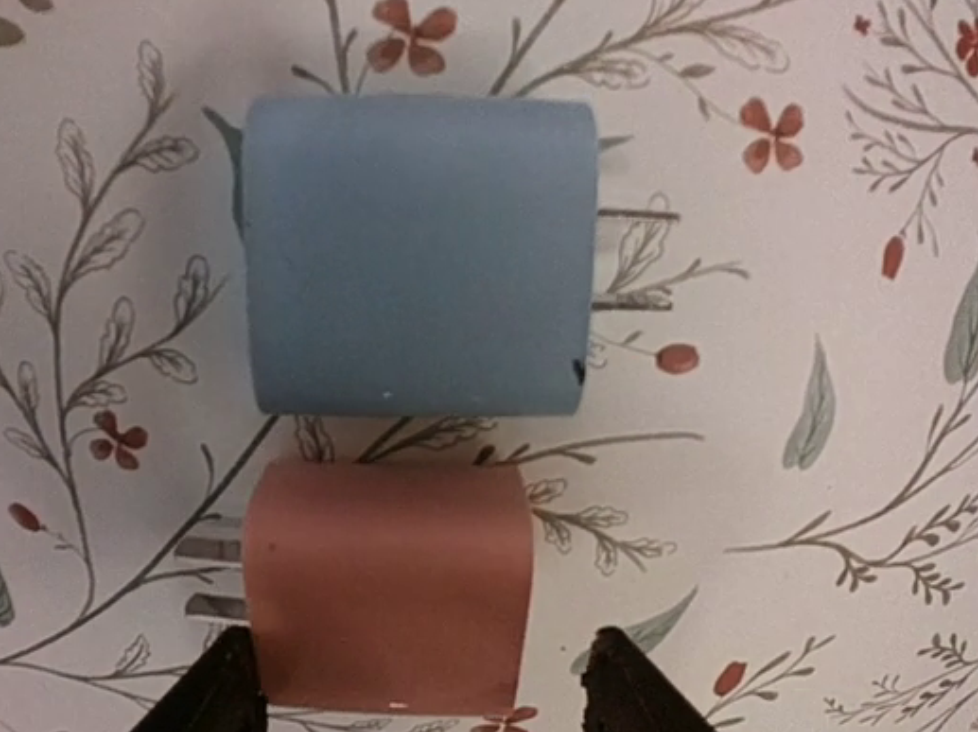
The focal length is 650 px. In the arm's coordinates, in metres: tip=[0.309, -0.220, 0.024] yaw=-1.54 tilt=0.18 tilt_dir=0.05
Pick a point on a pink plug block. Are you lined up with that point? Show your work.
Pink plug block: at (386, 575)
Where the gripper would land: (423, 664)
Offset right in the image: about -0.005 m
Offset up in the image: about 0.020 m
Image right, in the arm's axes = (cos(yaw), sin(yaw)) = (cos(-1.54), sin(-1.54)) = (0.031, -1.000)
Image up, in the arm's axes = (-sin(yaw), cos(yaw)) = (1.000, 0.031)
Move = offset right * image right + offset up * image up = -0.005 * (0.031, -1.000) + 0.020 * (1.000, 0.031) = (0.020, 0.006) m
New position = tip + move = (0.309, -0.220) + (0.020, 0.006) = (0.329, -0.214) m
Distance to move = sqrt(0.020^2 + 0.006^2) = 0.021 m
Lined up (within 0.02 m)? 0.021 >= 0.02, so no
